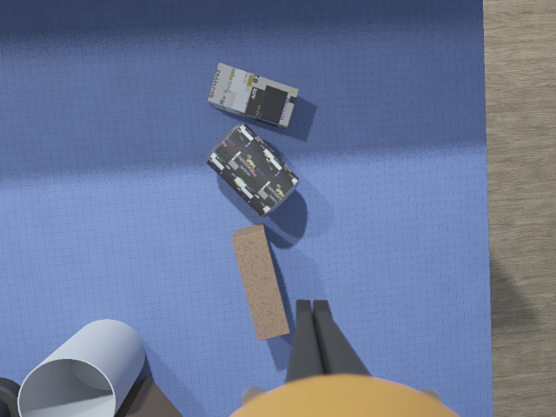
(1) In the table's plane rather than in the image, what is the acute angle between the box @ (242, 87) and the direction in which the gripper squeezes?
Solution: 18 deg
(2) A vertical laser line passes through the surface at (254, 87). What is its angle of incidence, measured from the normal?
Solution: 0 deg
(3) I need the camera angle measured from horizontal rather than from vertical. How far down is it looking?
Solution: 84 deg
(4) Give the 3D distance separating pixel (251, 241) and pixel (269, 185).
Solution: 7.3 cm
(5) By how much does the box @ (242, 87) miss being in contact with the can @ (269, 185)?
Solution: 1.5 cm
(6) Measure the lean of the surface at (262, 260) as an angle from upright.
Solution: 90 deg
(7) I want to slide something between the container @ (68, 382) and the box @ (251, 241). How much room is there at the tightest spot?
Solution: 17.2 cm
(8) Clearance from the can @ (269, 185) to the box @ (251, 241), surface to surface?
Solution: 1.2 cm
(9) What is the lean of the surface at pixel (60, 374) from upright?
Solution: 0 deg
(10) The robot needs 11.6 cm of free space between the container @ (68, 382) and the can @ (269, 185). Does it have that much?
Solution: yep
